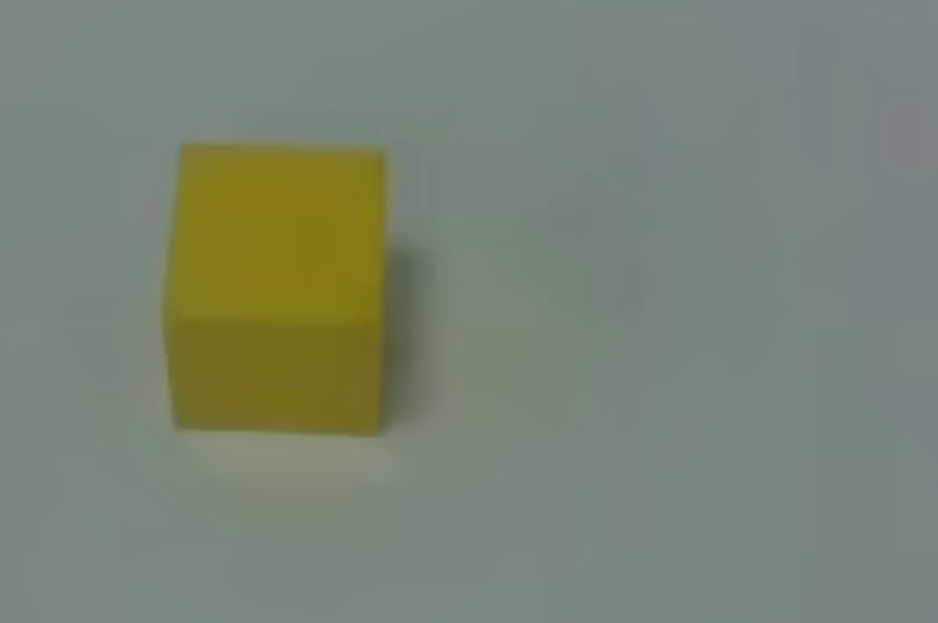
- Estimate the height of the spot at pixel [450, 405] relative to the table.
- 0.000m.
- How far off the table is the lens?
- 0.341m.
